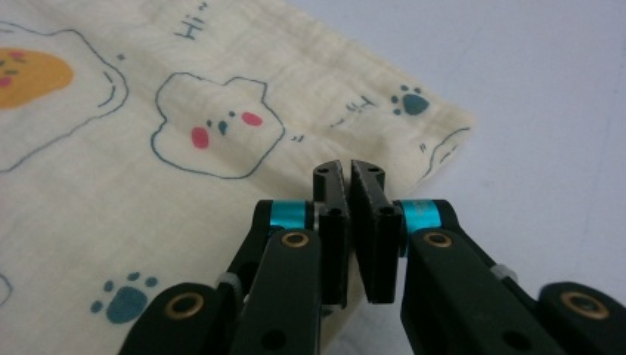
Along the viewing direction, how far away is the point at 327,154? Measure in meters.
Somewhere near 0.103m.

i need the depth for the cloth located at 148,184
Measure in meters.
It's roughly 0.098m from the lens.

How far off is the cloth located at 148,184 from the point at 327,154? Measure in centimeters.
I get 5.6cm.

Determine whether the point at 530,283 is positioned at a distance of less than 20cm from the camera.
Yes

